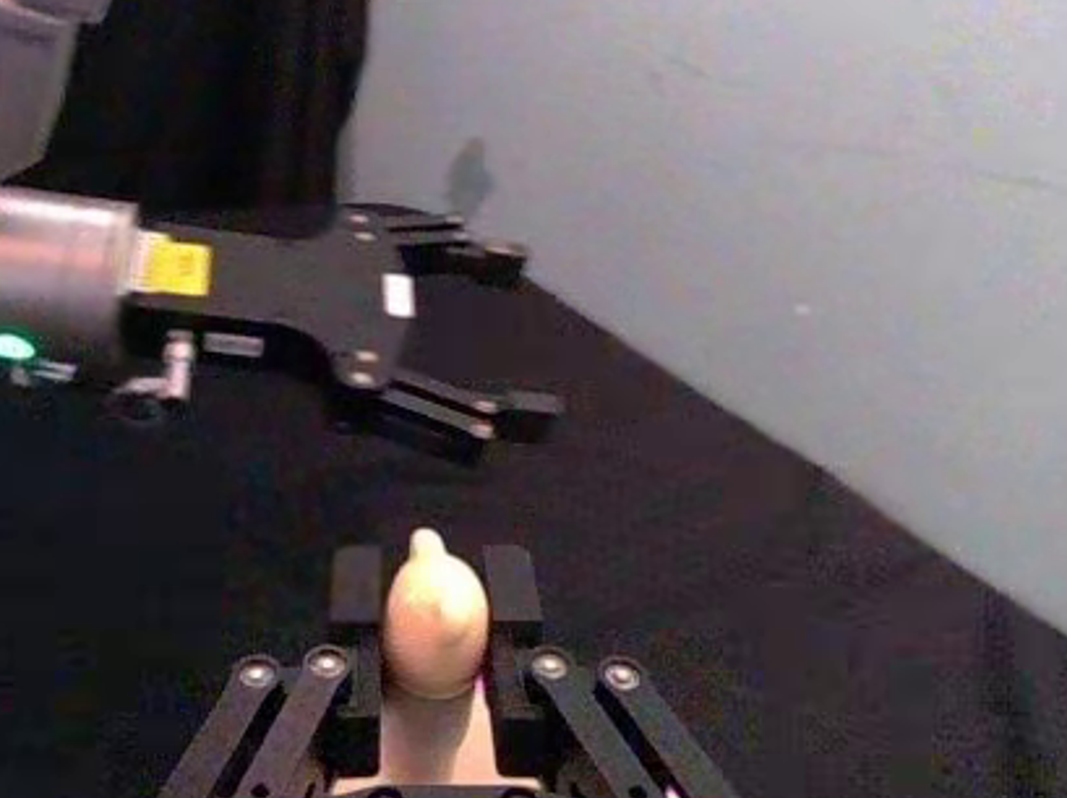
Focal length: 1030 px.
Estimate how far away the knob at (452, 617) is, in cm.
14.4
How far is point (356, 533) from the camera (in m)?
0.46
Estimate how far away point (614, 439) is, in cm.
55.8
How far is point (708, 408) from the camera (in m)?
0.60
